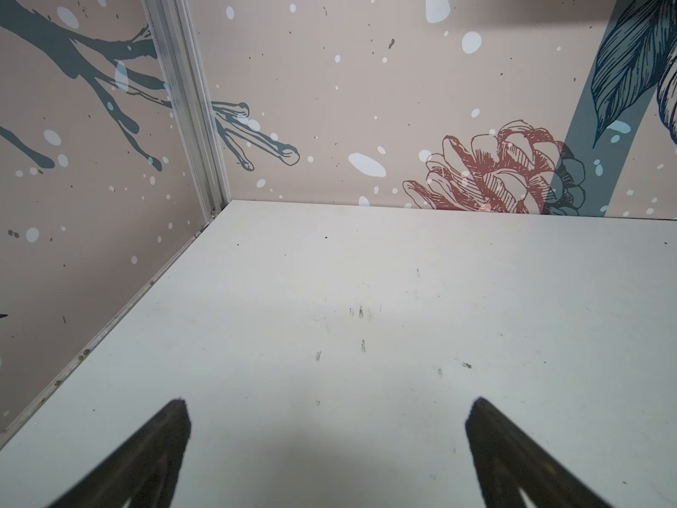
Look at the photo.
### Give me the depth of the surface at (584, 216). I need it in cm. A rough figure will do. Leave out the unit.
47

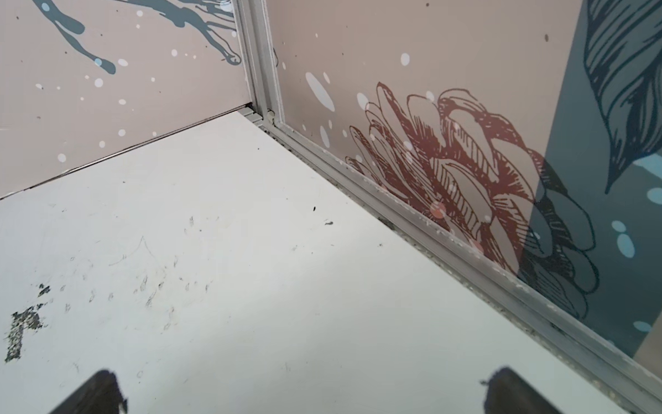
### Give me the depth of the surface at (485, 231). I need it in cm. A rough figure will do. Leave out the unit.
35

